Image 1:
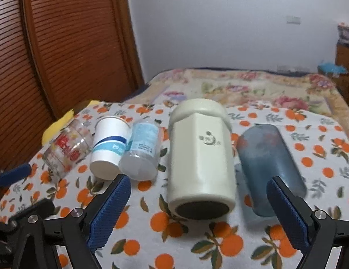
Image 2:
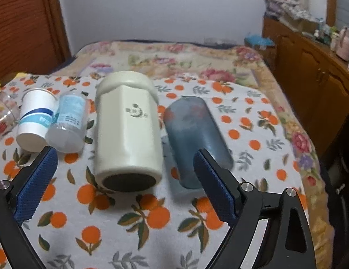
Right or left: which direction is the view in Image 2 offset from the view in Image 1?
right

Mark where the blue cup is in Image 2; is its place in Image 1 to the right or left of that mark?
right

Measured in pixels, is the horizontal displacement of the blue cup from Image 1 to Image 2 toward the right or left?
left

